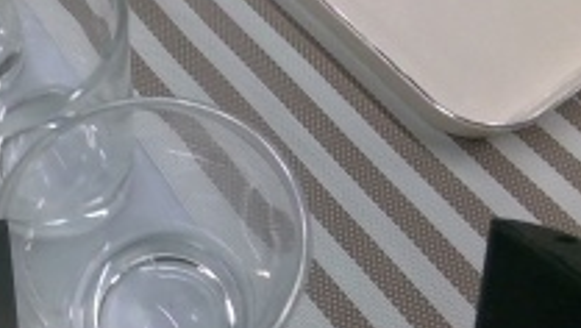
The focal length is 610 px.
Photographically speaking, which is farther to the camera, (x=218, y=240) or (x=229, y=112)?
(x=229, y=112)

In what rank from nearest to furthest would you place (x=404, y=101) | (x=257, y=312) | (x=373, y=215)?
(x=257, y=312) < (x=373, y=215) < (x=404, y=101)

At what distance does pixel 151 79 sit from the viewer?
255 mm

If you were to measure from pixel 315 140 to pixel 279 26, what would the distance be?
0.200ft

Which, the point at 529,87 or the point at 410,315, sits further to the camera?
the point at 529,87

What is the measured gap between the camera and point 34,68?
0.822ft

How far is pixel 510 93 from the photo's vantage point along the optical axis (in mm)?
272

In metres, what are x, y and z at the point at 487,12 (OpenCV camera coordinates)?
(0.087, -0.067, 0.296)

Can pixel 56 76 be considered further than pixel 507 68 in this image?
No

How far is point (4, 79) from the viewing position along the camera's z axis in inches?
9.33

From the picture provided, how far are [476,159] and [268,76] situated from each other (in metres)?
0.091

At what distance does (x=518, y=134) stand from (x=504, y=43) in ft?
0.152

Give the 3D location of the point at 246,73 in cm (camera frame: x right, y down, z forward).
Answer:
(-2.0, -3.9, 26.3)

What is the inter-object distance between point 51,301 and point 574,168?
209mm

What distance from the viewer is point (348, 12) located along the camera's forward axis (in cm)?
28.5

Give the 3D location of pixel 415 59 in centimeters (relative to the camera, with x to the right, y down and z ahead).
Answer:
(5.2, -4.4, 27.6)

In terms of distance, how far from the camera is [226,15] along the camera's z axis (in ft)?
0.913

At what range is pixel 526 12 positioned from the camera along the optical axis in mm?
299

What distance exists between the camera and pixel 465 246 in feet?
0.775

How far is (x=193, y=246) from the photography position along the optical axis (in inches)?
8.45

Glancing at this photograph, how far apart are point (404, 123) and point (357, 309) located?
84 millimetres

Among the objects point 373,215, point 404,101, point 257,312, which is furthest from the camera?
point 404,101

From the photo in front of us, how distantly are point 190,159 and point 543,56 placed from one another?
16.0 centimetres
